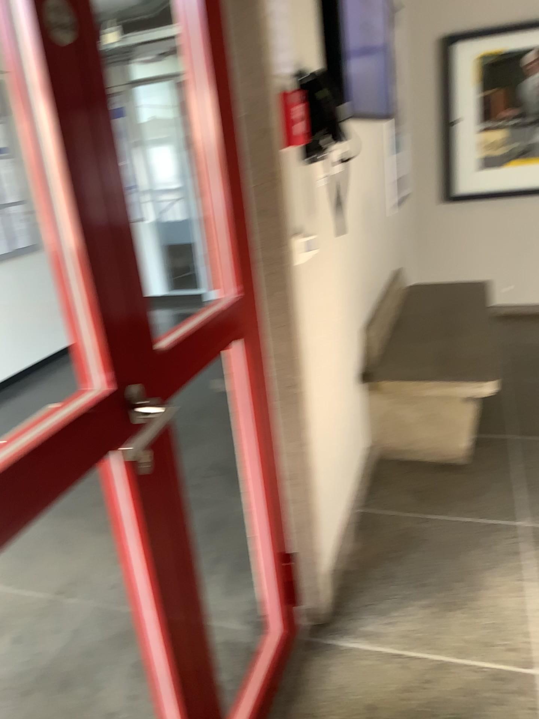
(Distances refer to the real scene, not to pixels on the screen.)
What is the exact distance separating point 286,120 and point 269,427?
0.86m

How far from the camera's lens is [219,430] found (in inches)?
129

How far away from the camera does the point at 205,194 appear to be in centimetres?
134

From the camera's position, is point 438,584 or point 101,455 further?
point 438,584

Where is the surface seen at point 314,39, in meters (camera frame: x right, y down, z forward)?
(0.14, -1.01, 1.91)

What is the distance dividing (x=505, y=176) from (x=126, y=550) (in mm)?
4169

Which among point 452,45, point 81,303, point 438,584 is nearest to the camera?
point 81,303

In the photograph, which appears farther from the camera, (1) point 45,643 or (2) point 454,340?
(2) point 454,340

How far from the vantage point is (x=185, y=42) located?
129cm

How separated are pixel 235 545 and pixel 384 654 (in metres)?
0.73

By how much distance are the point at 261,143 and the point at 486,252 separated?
3.53 metres

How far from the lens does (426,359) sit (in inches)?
106

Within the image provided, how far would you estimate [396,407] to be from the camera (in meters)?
2.68

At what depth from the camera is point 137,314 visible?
39.8 inches

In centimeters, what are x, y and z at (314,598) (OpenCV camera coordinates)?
(14, 76, 190)

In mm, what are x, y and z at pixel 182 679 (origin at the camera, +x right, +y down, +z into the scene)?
(-168, 616, 1146)

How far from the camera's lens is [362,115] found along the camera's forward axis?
443 cm

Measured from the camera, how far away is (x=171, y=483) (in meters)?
1.11

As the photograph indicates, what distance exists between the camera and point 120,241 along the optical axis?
94 cm

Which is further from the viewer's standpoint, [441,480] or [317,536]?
[441,480]

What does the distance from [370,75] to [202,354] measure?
3.80 m

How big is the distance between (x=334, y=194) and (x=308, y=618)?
1517 mm

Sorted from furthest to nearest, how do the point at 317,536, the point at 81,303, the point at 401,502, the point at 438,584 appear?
the point at 401,502
the point at 438,584
the point at 317,536
the point at 81,303
